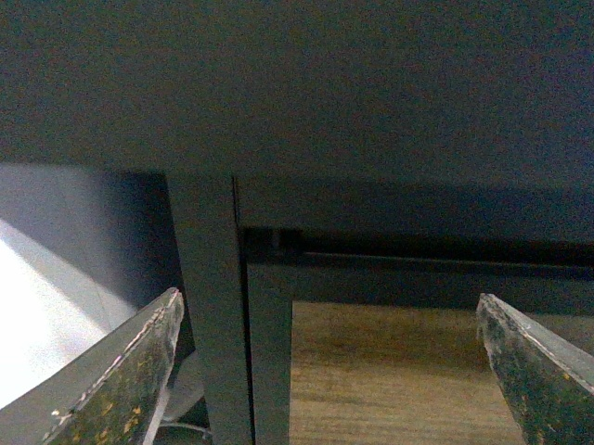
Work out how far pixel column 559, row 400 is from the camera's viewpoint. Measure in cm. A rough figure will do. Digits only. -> 7
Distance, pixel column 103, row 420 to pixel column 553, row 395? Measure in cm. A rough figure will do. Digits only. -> 9
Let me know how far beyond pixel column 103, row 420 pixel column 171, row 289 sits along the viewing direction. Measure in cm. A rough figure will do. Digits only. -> 3
